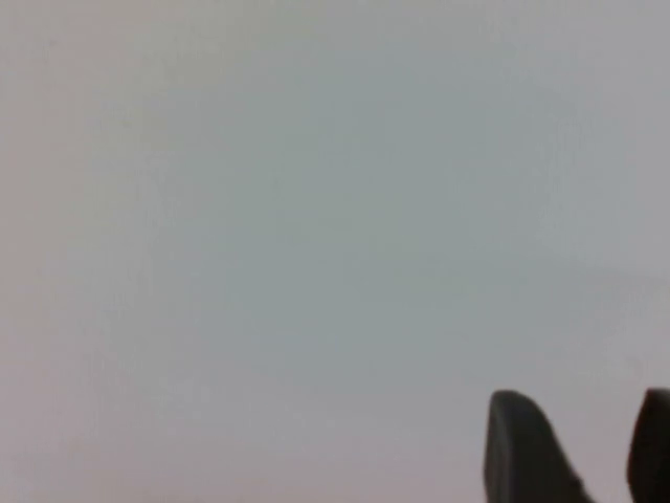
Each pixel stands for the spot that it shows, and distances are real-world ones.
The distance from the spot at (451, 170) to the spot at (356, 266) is 8.0 centimeters.
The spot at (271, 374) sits 42.1 centimeters from the camera.
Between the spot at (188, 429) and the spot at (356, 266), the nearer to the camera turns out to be the spot at (356, 266).
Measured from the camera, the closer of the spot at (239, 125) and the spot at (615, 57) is the spot at (615, 57).
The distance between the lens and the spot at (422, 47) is 33.5 centimeters.
